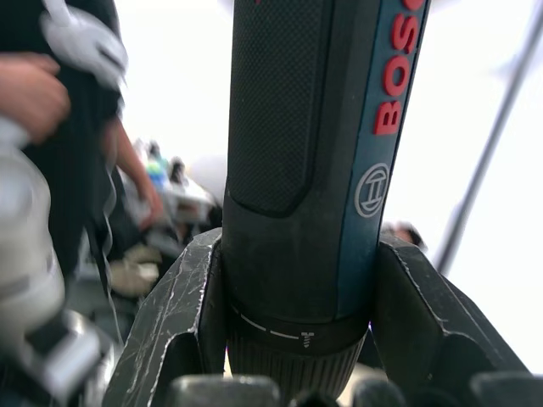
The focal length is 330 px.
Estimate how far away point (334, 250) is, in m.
0.066
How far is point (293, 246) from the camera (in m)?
0.066
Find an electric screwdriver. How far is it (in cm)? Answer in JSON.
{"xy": [323, 68], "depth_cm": 5.5}
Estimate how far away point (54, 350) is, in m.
0.261
